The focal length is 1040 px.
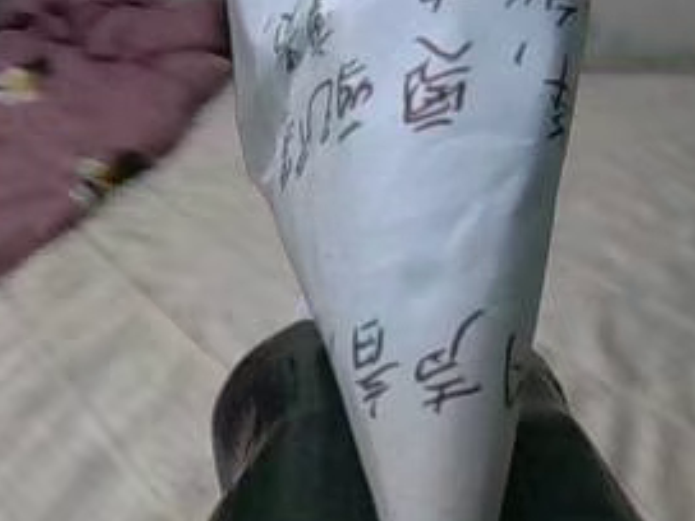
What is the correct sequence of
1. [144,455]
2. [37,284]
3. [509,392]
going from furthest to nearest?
[37,284] > [144,455] > [509,392]

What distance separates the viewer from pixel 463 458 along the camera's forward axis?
61mm

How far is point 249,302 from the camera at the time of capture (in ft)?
2.548

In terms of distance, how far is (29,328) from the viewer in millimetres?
760

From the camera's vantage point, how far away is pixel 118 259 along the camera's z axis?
0.866 metres

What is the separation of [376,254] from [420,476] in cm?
1.4

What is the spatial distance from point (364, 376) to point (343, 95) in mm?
21

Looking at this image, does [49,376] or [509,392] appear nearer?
[509,392]

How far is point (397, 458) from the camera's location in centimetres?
6.2

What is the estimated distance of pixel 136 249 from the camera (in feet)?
2.909

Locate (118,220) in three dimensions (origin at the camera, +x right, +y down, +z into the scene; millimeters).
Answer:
(-209, -35, 946)

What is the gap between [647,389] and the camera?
642 millimetres

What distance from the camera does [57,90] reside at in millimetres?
1241

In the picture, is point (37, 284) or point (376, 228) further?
point (37, 284)

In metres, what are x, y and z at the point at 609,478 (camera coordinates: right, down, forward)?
(0.017, 0.014, 0.068)

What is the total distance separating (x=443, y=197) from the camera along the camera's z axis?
0.065m

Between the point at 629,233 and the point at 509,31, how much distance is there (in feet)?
2.708

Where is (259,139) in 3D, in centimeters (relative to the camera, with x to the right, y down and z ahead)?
(-0.8, -1.1, 9.6)

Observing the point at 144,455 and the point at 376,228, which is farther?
the point at 144,455

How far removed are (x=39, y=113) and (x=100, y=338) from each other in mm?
515

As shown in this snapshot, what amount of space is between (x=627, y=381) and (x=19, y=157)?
0.669m

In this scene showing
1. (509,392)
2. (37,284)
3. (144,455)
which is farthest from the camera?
(37,284)
